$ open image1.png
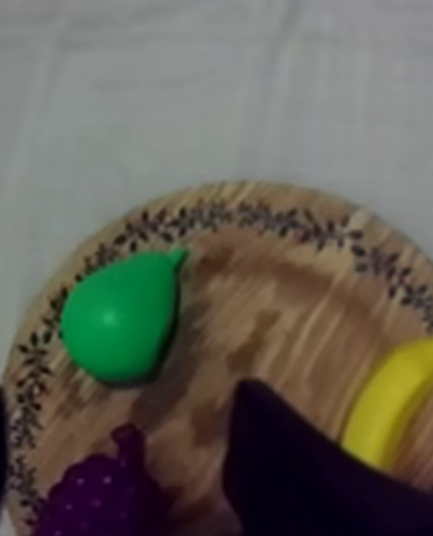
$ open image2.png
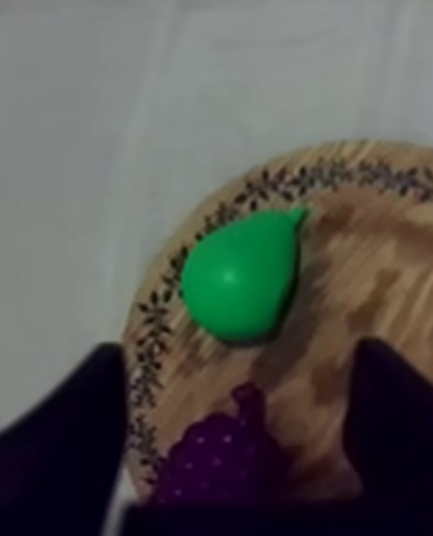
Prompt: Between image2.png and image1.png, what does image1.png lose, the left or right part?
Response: left

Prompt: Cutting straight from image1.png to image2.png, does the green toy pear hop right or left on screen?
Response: right

